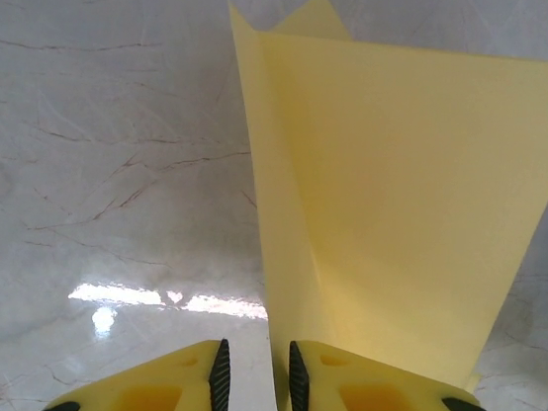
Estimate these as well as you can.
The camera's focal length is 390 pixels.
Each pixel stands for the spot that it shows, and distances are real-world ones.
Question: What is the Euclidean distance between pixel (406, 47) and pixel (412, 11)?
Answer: 1.0 cm

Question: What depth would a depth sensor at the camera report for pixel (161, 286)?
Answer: 12.2 cm

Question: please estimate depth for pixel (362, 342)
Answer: 14.4 cm

